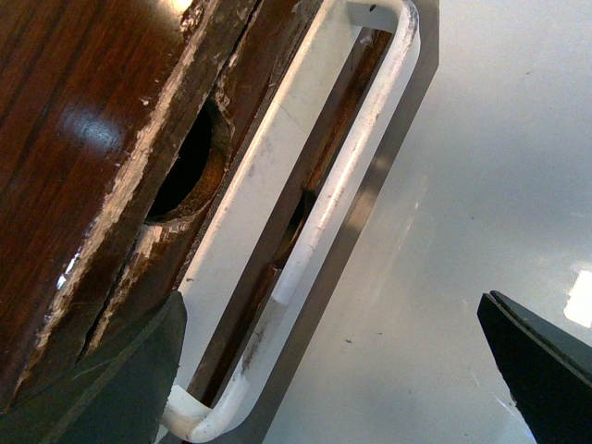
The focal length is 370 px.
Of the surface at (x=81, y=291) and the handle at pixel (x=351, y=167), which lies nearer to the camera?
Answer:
surface at (x=81, y=291)
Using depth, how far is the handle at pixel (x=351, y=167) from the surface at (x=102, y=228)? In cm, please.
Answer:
7.3
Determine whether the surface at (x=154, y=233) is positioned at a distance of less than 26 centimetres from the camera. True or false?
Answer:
True
